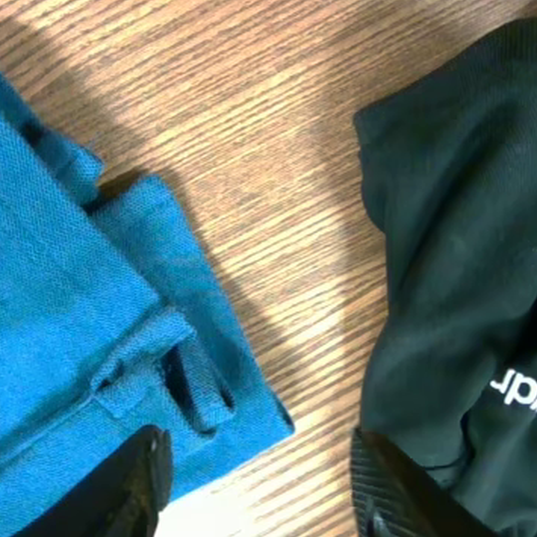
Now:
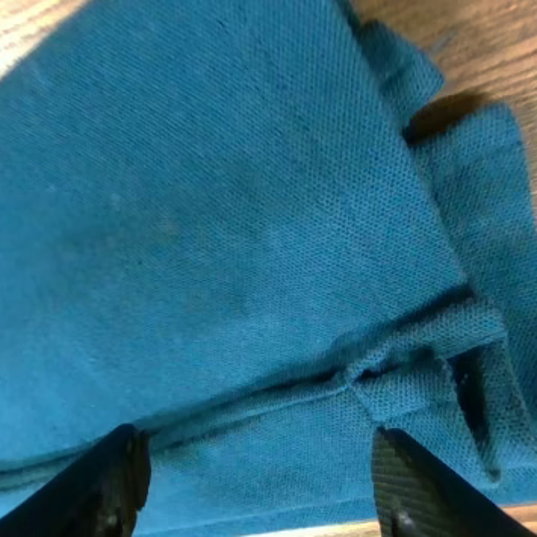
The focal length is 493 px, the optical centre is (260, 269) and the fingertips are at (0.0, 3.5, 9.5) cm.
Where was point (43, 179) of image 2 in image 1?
out of view
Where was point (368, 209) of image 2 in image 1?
[67, 257]
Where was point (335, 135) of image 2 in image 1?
[29, 209]
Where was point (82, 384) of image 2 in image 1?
out of view
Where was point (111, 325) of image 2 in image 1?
out of view
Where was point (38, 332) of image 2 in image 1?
out of view
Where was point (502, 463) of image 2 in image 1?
[208, 422]
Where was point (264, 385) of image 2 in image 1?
[34, 420]
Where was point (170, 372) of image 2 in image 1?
out of view
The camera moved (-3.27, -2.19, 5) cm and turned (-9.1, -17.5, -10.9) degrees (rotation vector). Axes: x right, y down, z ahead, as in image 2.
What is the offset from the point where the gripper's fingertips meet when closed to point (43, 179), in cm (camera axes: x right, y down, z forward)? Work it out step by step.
In image 1: out of view, so can't triangulate
Depth: about 14.8 cm
Right of the camera = (x - centre x) * depth / focal length = (43 - 260) * 14.8 / 493 = -6.5 cm
Down from the camera = (y - centre y) * depth / focal length = (179 - 269) * 14.8 / 493 = -2.7 cm
Offset = (right, down, depth) - fingertips = (-6.5, -2.7, 14.8) - (0.0, 3.5, 9.5) = (-6.5, -6.2, 5.3) cm
Between the fingers? no
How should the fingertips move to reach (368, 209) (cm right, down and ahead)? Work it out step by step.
In image 1: (67, 257)
Lens distortion: small
With the camera's turn undone = (67, 257) rotated by (9.1, 17.5, 10.9) degrees = (236, 160)
Shift in x = 236 - 368 = -132 px
Pixels from centre = 236 - 260 = -24 px
Depth = (focal length * move right - pixels from centre * move ahead) / shift = (493 * (-3.27) - (-24) * 5) / (-132) = (-1612.11 - (-120)) / (-132) = -1492.11 / (-132) = 11.3 cm
Right of the camera = (x - centre x) * depth / focal length = (368 - 260) * 11.3 / 493 = 2.5 cm
Down from the camera = (y - centre y) * depth / focal length = (209 - 269) * 11.3 / 493 = -1.4 cm
Offset = (right, down, depth) - fingertips = (2.5, -1.4, 11.3) - (0.0, 3.5, 9.5) = (2.5, -4.9, 1.8) cm
Between the fingers? no
